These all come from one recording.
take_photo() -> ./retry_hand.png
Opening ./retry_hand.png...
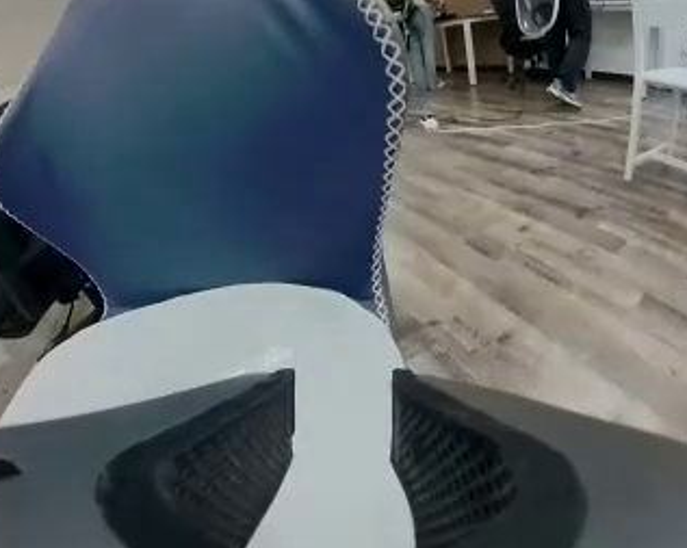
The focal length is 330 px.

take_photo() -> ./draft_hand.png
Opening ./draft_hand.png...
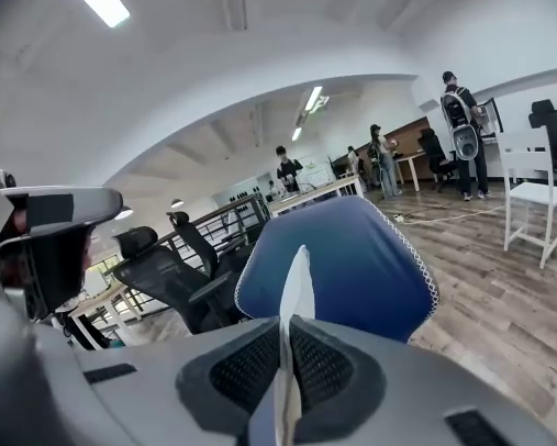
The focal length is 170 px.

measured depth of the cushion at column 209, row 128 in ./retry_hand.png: 22.7 cm
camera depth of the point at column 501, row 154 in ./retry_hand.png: 141.9 cm
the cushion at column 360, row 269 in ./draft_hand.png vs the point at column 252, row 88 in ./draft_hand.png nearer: the cushion at column 360, row 269 in ./draft_hand.png
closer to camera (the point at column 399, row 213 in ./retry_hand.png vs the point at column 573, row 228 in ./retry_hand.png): the point at column 573, row 228 in ./retry_hand.png
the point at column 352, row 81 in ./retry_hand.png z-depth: 18.5 cm
